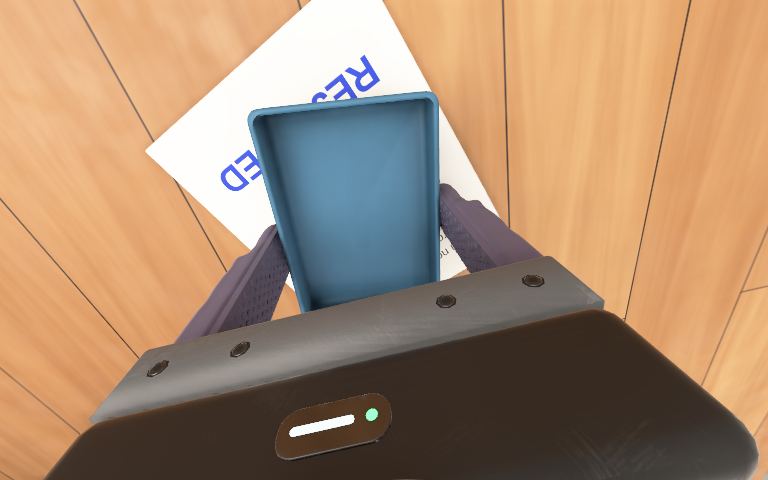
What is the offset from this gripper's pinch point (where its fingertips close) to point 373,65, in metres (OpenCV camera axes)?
(0.008, -0.099, 0.000)

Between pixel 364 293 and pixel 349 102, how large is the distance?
0.405 ft

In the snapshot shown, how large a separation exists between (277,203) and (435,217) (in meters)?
0.09

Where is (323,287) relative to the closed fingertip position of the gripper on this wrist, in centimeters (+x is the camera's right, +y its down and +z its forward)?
(-2.7, 4.4, 1.6)

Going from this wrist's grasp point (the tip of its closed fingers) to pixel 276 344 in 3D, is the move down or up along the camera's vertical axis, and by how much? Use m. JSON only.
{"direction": "down", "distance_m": 0.036}

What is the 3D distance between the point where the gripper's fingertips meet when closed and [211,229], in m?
0.13

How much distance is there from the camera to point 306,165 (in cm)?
16.4

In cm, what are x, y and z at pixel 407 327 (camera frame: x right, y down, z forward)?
(0.5, 1.9, 6.4)

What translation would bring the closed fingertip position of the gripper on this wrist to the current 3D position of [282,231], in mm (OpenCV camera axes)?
(-41, 7, -25)

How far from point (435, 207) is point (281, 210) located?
0.09 m

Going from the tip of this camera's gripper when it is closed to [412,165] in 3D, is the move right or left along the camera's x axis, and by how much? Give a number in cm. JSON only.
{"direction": "right", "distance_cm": 3.1}

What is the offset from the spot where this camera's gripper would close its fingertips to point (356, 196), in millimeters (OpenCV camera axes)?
(-2, -14, -11)

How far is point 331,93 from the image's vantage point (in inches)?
7.49

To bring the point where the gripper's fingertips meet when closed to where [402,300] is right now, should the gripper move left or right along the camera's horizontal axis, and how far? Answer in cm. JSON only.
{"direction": "right", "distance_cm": 1.9}

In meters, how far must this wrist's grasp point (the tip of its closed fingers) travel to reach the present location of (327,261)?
0.04

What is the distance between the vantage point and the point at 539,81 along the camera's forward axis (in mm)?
200

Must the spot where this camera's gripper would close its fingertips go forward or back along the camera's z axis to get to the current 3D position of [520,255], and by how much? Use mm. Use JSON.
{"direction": "back", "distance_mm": 90}

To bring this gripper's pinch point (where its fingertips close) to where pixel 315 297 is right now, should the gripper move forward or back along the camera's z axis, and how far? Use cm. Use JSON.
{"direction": "forward", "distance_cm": 1.9}

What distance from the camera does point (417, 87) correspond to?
7.58 inches

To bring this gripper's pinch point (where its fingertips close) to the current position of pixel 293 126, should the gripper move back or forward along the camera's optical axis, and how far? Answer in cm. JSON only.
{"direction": "back", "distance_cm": 3.0}
